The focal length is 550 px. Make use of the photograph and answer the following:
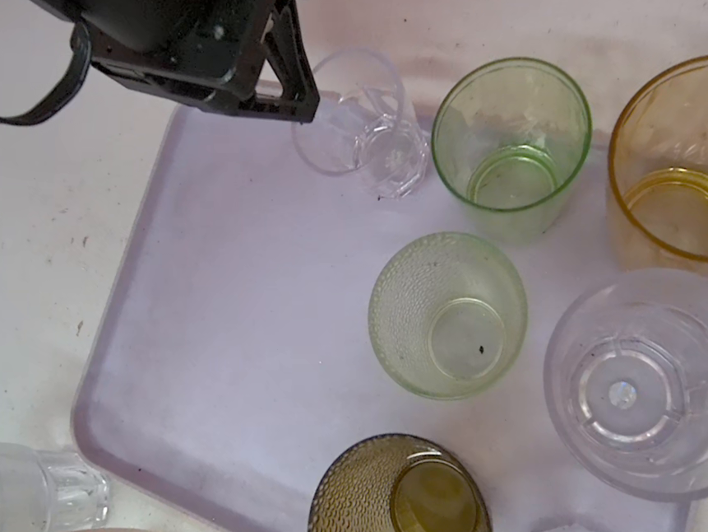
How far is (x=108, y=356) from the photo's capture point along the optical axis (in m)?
0.401

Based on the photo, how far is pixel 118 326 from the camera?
40.4 centimetres

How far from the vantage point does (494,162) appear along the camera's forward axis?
33.7 cm

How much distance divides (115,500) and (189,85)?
0.280 m

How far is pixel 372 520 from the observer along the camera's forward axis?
28.2 centimetres

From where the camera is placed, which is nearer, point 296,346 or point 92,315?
point 296,346

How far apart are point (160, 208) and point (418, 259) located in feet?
0.749

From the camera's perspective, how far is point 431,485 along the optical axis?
0.301m

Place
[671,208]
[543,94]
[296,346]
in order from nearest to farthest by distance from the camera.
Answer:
[543,94] → [671,208] → [296,346]

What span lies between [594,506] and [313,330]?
188 millimetres

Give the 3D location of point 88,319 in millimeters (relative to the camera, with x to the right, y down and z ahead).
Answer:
(-199, 39, 419)

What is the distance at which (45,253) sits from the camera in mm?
447

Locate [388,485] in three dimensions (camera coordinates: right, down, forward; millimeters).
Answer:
(19, 115, 301)

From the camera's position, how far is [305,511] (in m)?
0.327

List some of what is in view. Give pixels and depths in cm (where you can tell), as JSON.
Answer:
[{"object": "glasses", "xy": [449, 319]}, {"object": "tray", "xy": [223, 348], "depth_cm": 37.3}]

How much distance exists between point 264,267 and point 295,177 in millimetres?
62

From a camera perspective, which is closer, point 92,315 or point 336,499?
point 336,499

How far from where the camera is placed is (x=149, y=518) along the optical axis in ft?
1.191
